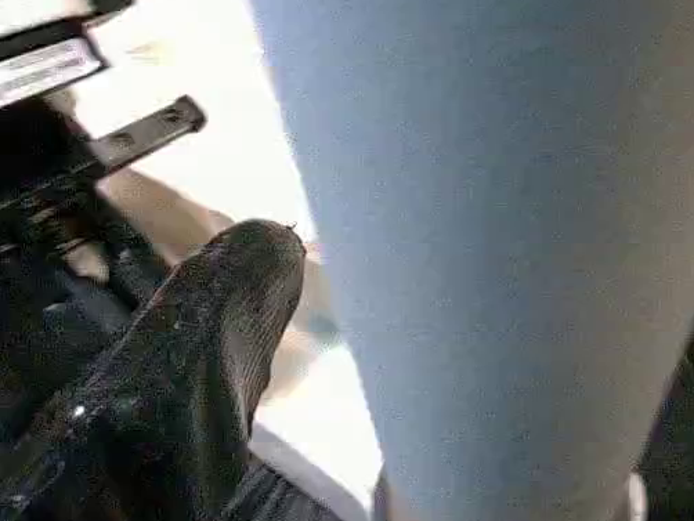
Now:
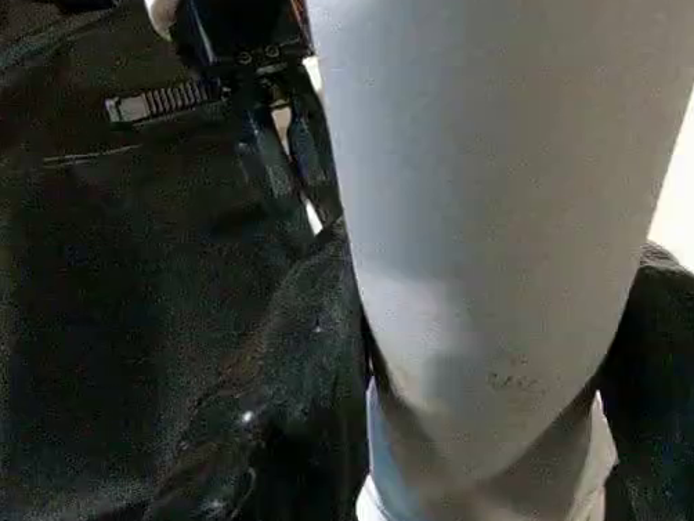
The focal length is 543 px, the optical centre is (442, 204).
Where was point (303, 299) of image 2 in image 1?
on the gripper
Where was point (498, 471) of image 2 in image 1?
out of view
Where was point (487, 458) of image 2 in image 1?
out of view
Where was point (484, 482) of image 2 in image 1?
out of view
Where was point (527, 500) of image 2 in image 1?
out of view
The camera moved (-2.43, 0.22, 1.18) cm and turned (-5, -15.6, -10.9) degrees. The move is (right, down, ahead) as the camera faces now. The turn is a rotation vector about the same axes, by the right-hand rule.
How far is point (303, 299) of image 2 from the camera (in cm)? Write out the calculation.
Same point in image 1: it moves with the camera, so can't triangulate
Depth by eye ~ 7.5 cm
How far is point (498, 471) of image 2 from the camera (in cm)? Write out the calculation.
Same point in image 1: out of view, so can't triangulate
Depth by eye ~ 8.6 cm
